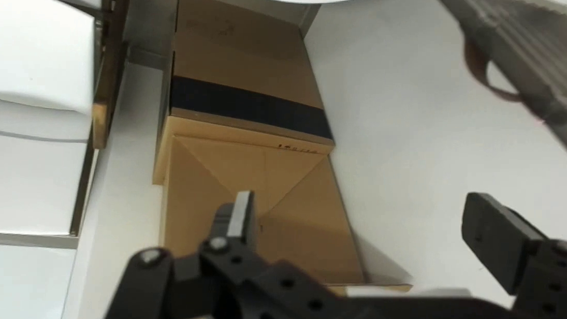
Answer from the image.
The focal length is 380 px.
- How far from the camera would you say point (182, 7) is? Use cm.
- about 144.8 cm
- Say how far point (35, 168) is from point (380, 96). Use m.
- about 1.096 m
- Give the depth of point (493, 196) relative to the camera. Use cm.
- about 70.4 cm
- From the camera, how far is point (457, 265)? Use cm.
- about 75.5 cm
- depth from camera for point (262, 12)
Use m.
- about 1.634 m
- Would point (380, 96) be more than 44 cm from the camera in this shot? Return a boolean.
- true
